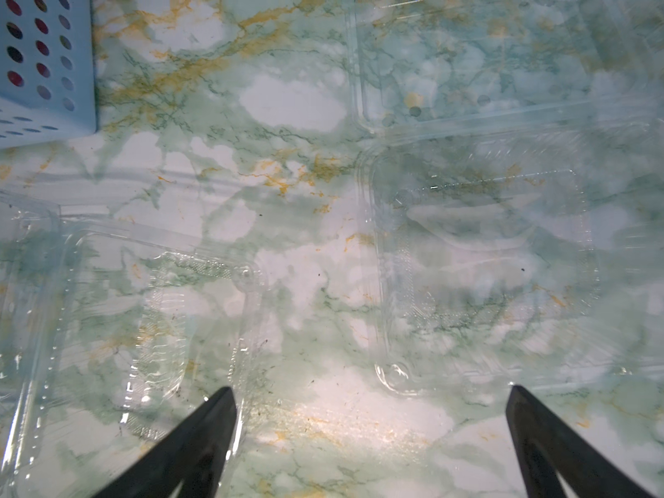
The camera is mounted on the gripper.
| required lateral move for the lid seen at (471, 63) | Right |
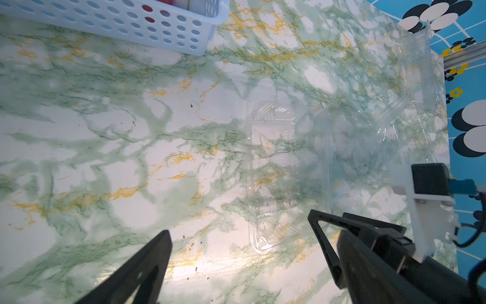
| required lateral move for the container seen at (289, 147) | Right |
